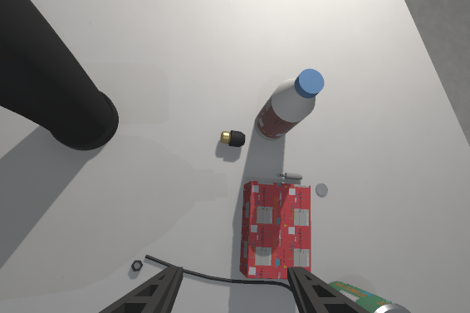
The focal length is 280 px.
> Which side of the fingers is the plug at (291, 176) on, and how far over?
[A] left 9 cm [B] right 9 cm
[B]
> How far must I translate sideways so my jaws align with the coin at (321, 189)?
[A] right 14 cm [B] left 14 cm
[A]
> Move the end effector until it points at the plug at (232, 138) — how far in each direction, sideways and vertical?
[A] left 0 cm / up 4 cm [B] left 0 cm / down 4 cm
[A]
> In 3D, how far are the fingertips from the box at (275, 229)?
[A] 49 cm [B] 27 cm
[B]
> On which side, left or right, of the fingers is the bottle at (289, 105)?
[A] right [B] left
[A]
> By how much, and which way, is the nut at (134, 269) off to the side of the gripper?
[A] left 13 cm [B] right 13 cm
[A]
